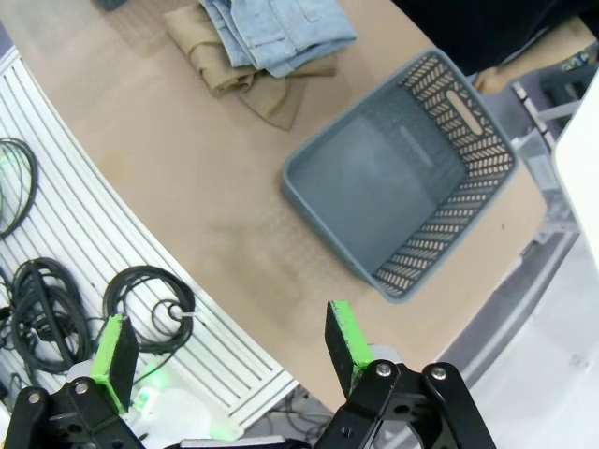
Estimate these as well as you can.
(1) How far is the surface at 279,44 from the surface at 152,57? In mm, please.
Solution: 225 millimeters.
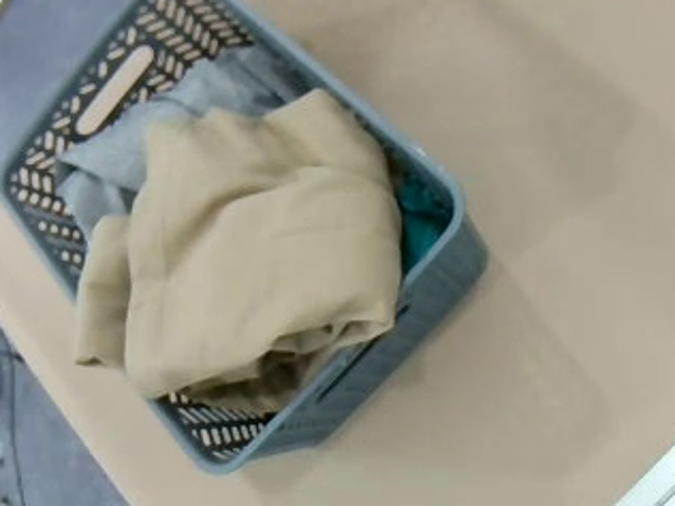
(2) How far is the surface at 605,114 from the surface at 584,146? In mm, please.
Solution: 28 millimeters.
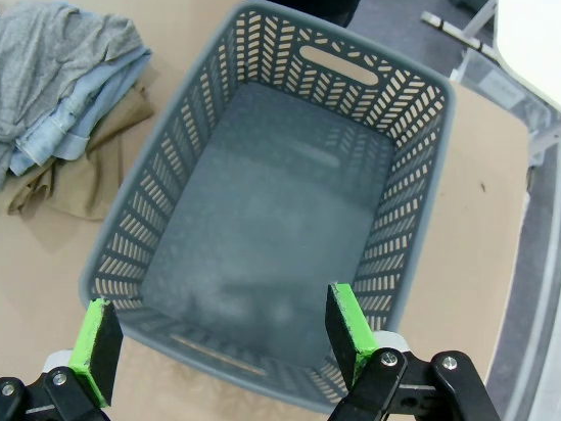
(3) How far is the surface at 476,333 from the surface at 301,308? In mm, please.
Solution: 217 millimeters.
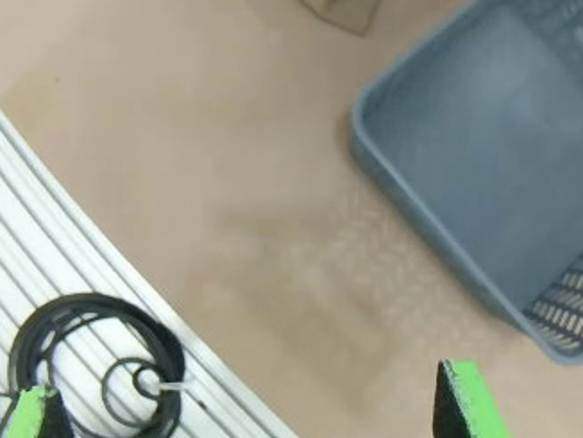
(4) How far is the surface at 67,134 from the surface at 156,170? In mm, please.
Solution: 83 millimeters.
